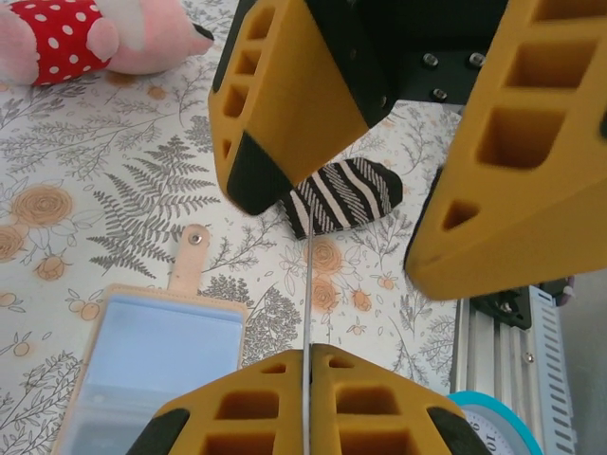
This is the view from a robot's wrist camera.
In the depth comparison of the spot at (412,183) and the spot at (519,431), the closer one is the spot at (519,431).
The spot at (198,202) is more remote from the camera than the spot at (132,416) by 11 centimeters.
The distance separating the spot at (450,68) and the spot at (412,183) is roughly 36 centimeters.
